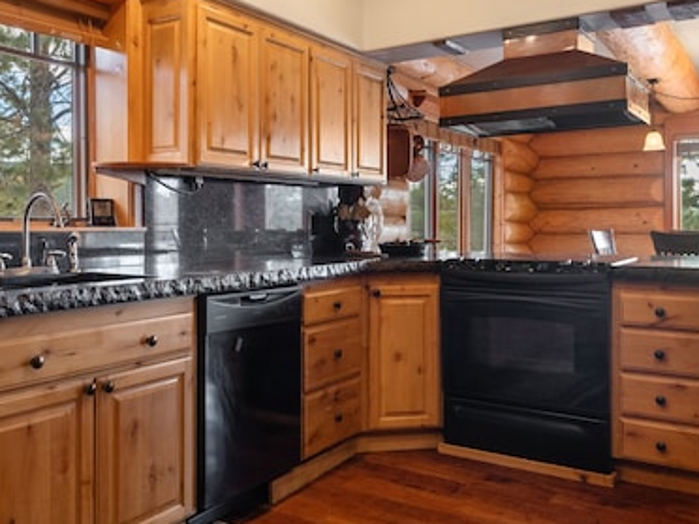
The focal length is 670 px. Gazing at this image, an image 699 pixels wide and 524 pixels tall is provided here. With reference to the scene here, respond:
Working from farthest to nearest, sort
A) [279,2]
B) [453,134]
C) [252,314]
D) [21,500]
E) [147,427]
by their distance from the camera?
1. [453,134]
2. [279,2]
3. [252,314]
4. [147,427]
5. [21,500]

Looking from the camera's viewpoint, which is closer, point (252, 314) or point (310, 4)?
point (252, 314)

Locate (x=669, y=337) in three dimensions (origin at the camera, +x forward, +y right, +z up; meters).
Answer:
(2.92, 1.30, -0.30)

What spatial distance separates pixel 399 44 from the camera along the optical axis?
3.65 meters

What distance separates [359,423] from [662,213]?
5.35 meters

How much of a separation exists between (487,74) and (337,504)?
2.25 metres

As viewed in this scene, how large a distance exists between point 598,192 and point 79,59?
6.16 metres

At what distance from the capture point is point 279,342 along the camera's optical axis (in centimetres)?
263

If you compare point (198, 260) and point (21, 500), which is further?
point (198, 260)

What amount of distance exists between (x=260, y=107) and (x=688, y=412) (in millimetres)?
2203

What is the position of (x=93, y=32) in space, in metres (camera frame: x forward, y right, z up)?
(2.71, -1.09, 0.97)

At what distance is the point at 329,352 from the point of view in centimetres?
299

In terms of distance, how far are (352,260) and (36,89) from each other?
1626mm

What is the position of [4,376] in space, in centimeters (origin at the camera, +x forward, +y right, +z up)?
(165, -88, -29)

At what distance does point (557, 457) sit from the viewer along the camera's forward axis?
312cm

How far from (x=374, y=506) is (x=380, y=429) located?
2.03 ft

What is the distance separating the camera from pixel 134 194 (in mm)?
2834

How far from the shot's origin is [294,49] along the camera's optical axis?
10.7 ft

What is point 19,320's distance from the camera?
1688 millimetres

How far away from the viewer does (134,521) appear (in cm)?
206

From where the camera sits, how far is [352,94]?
3.69 meters

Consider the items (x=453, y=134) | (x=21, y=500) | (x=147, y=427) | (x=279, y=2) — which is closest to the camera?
(x=21, y=500)

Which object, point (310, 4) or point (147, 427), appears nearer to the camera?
point (147, 427)
